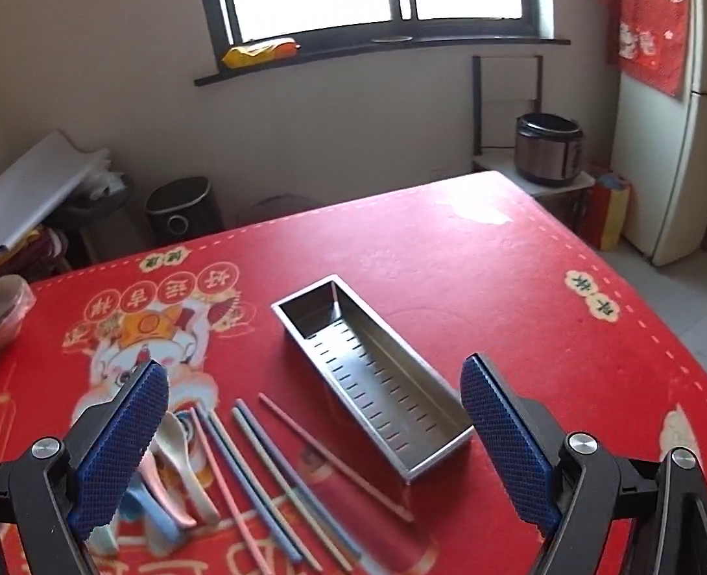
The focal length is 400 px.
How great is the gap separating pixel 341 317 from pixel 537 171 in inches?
44.17

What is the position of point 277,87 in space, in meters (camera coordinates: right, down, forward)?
(-0.244, -0.670, 1.214)

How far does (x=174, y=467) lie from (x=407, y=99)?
1.388 meters

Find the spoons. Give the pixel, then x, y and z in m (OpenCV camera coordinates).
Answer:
[189, 470], at (-0.161, 0.189, 0.353)

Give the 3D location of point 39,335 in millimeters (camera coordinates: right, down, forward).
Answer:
(-541, 97, 540)

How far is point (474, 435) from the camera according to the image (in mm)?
383

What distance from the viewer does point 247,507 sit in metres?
0.341

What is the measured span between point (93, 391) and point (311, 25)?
1.368 metres

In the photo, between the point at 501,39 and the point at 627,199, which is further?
the point at 627,199

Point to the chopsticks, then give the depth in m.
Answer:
(275, 473), 0.366 m

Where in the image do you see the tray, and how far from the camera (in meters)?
[376, 373], 0.458 meters

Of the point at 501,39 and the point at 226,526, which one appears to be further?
the point at 501,39

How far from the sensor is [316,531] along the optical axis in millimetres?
319

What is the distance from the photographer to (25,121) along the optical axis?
972 mm

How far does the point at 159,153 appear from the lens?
1225 mm

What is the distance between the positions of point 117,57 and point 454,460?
4.618 ft

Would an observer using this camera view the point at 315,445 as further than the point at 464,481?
Yes

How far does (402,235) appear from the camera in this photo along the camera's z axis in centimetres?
66.0

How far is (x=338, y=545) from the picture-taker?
0.310 m

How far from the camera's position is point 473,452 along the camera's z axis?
36.8cm
